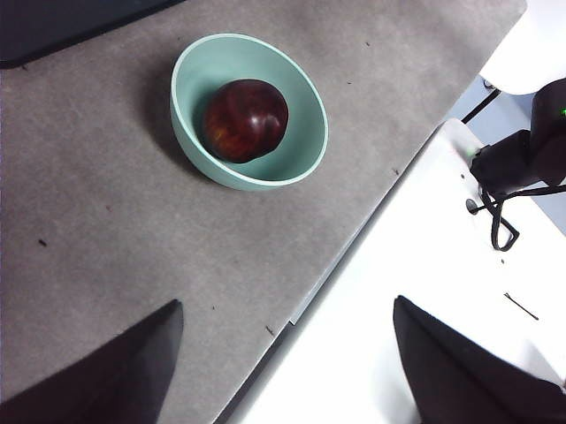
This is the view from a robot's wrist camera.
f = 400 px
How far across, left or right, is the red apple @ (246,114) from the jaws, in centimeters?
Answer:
Left by 3.1 cm
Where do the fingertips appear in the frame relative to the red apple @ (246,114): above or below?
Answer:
Below
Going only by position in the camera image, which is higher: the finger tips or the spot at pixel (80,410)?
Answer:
The finger tips
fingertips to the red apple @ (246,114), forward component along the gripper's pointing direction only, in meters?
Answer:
0.180 m
